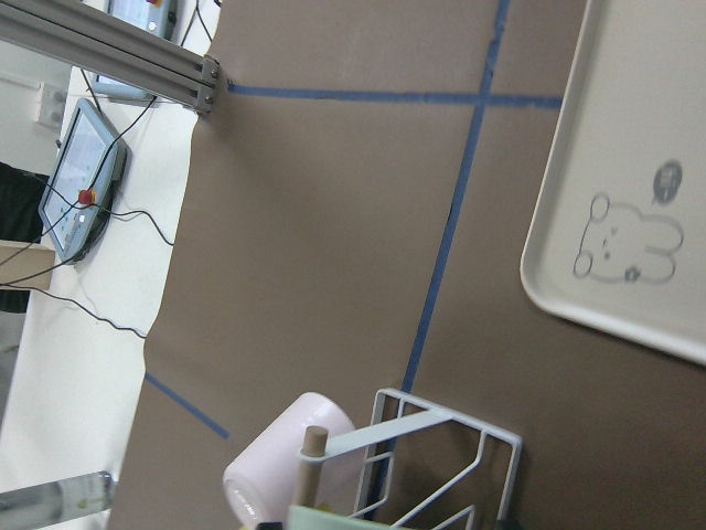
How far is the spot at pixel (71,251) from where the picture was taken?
106.2 centimeters.

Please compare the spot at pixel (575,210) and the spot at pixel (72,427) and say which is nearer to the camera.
The spot at pixel (575,210).

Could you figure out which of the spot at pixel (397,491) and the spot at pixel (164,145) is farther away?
The spot at pixel (164,145).

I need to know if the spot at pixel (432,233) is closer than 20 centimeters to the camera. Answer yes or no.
No.

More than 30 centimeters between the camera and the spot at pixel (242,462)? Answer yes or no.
Yes.

